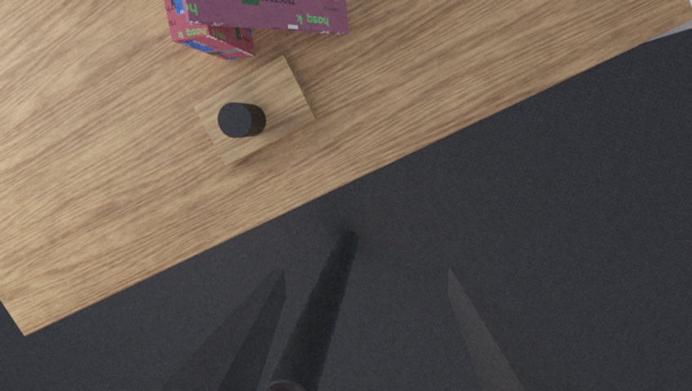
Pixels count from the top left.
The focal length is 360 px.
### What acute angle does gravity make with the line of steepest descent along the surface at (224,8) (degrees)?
44

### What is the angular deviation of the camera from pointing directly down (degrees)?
14

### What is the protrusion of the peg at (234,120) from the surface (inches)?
2.2

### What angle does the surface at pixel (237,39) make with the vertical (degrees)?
0

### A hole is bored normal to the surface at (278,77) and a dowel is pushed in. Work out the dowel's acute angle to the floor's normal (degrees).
0

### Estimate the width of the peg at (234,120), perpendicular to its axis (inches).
1.8

